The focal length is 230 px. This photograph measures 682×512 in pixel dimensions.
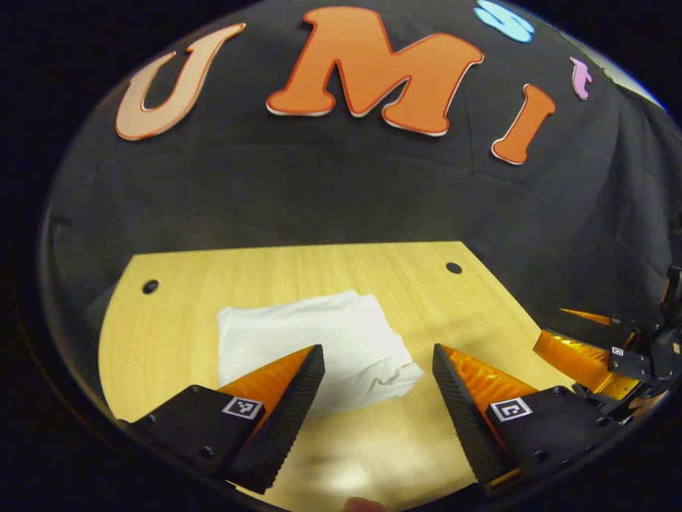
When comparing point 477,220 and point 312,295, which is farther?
point 477,220

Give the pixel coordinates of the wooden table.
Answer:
(166, 333)

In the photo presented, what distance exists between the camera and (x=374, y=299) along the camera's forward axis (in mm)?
503

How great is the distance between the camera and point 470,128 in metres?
0.391

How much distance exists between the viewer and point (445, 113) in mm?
352

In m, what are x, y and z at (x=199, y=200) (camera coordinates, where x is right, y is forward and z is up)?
(-0.343, 0.451, 0.146)

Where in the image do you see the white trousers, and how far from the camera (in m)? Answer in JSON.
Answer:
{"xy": [342, 336], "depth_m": 0.422}

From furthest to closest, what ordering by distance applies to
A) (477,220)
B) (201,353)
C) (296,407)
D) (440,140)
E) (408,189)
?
(477,220)
(408,189)
(440,140)
(201,353)
(296,407)

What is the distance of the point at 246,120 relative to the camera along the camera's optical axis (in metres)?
0.346

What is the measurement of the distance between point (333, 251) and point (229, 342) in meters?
0.389

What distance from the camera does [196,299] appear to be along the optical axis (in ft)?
1.437

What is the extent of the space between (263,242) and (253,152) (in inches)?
10.76

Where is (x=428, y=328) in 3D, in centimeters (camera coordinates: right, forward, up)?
(19.5, 46.3, -18.9)

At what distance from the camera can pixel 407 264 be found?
0.640 m

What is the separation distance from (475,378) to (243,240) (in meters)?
0.597

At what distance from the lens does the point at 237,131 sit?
1.185 ft

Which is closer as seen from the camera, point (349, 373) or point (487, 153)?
point (349, 373)

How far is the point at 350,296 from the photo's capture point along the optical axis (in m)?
0.498

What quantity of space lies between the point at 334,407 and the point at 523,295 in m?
0.907
